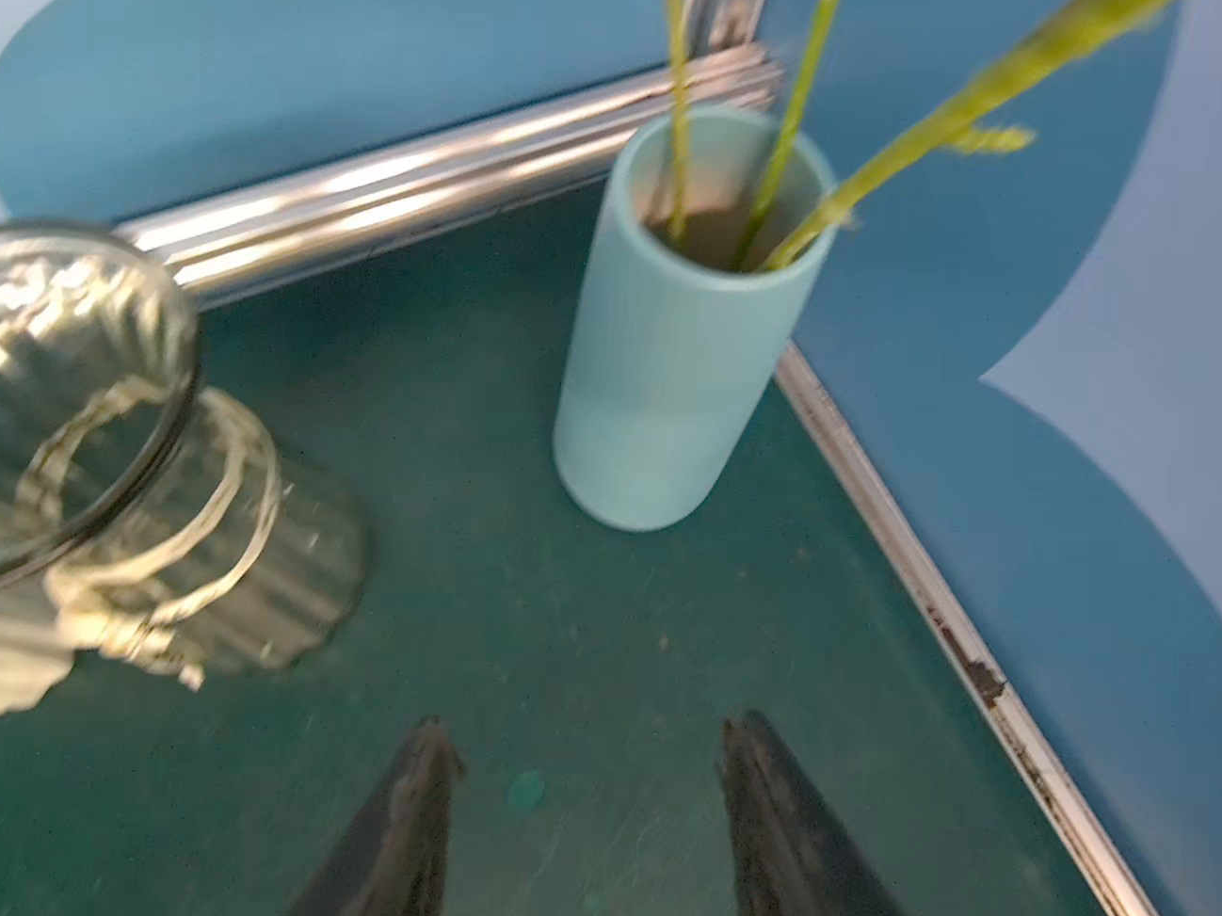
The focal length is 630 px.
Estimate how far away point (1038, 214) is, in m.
0.268
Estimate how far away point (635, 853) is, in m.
0.310
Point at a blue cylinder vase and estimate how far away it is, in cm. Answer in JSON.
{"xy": [680, 338], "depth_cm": 20.5}
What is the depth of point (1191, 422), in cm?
24.4
